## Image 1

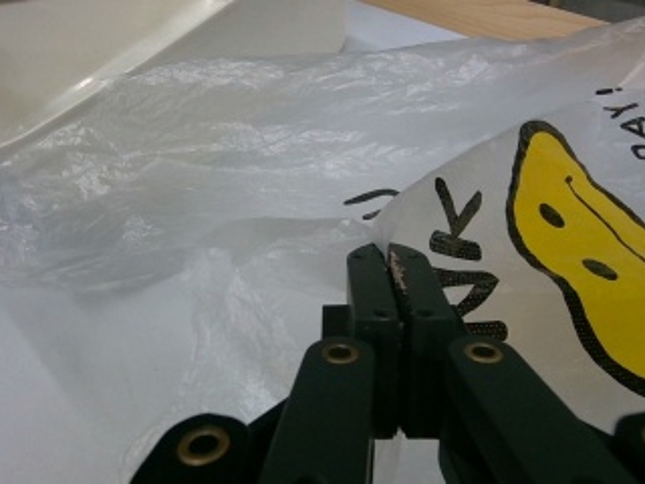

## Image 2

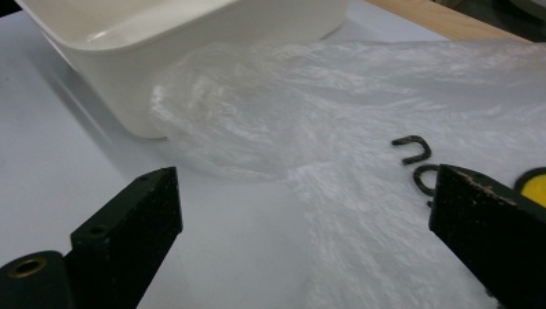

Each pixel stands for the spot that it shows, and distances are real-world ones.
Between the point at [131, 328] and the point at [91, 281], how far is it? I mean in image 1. About 0.046 meters.
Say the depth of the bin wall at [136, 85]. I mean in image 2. About 0.187 meters.
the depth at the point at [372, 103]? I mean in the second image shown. About 0.259 meters.
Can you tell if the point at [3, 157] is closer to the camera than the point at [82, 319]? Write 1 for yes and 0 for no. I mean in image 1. 1
